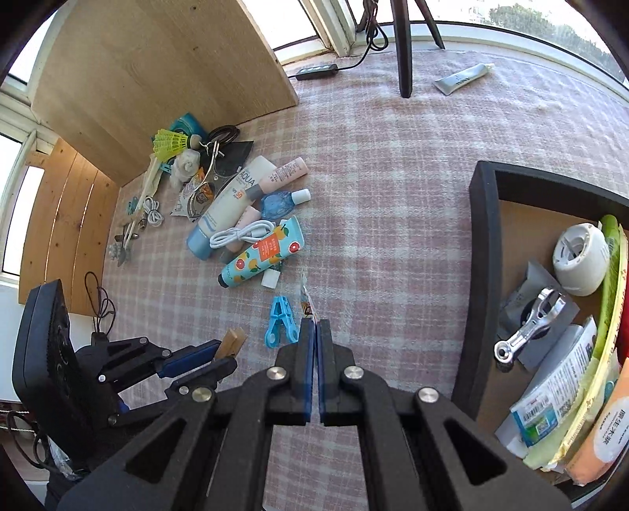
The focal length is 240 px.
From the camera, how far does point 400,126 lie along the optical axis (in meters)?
0.23

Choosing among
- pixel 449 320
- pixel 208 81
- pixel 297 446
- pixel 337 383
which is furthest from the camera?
pixel 208 81

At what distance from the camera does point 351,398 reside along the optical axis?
7.1 centimetres

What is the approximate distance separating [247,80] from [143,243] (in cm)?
33.4

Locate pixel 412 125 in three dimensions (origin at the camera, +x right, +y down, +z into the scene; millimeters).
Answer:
(108, -152, 223)

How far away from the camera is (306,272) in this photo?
0.781 ft

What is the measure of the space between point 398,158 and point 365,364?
0.20 m

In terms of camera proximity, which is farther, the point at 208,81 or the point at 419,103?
the point at 208,81

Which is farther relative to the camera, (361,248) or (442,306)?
(361,248)

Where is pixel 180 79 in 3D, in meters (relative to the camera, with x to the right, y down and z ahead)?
(-0.194, -0.264, 0.233)

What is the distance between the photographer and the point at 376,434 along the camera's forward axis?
0.162 ft

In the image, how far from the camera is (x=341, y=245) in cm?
22.8

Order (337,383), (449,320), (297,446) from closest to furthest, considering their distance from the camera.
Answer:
(337,383)
(449,320)
(297,446)

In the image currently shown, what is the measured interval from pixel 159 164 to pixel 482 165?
0.47 m

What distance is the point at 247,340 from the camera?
0.820 feet

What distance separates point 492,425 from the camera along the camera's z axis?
13.9cm

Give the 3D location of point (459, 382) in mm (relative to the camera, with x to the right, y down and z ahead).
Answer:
(119, 99, 156)

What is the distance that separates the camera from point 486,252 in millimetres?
141

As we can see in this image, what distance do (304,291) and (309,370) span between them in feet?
0.50

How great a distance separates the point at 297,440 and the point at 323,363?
194 mm

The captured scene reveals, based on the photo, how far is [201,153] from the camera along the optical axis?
0.31 m

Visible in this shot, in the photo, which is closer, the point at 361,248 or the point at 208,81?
the point at 361,248

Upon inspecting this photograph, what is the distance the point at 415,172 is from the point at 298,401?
0.22 m
